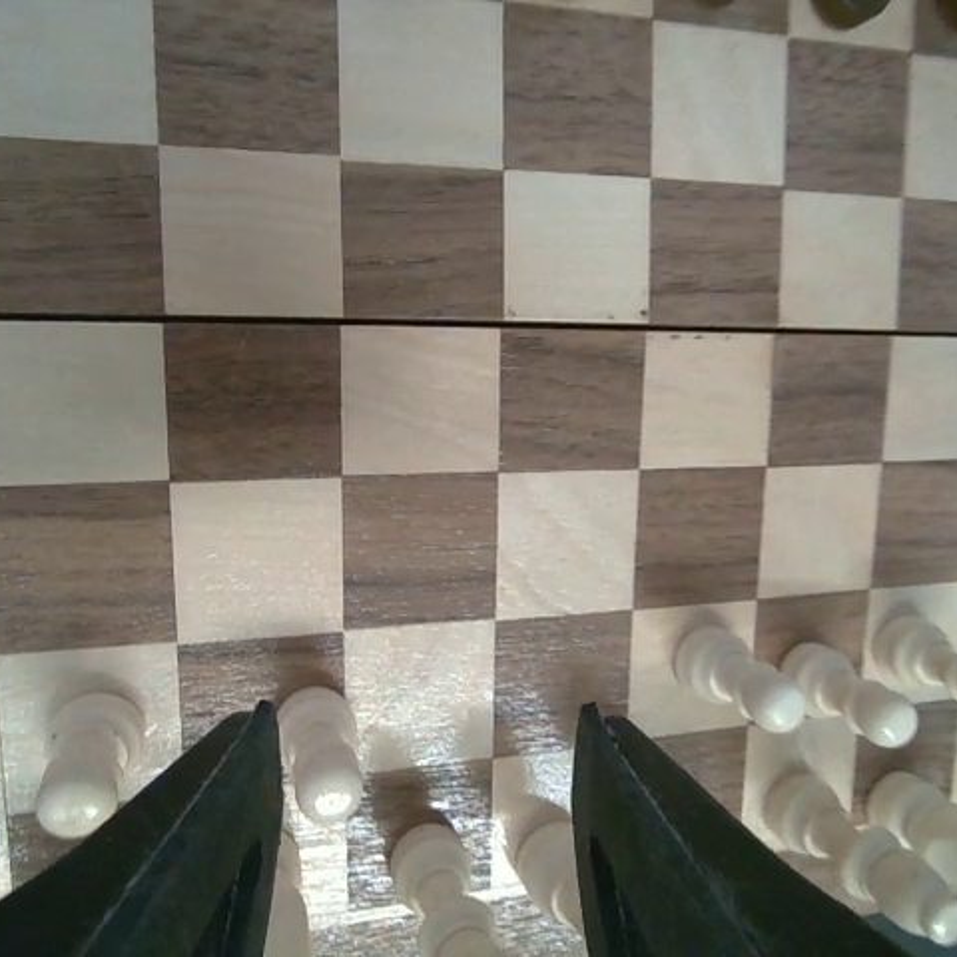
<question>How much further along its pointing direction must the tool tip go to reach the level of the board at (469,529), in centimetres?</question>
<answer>6.2cm.</answer>
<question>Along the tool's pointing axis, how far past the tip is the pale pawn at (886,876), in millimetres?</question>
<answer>32mm.</answer>
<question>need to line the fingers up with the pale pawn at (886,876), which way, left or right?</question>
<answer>Right.</answer>
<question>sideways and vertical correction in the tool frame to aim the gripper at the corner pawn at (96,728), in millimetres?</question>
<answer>Left by 56mm, down by 22mm.</answer>
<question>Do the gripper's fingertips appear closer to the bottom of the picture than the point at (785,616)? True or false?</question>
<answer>True.</answer>
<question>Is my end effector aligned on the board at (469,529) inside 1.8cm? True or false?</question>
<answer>True.</answer>
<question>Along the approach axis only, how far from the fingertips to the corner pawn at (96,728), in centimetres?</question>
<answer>2.7cm.</answer>
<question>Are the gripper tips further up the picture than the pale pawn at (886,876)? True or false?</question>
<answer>True.</answer>
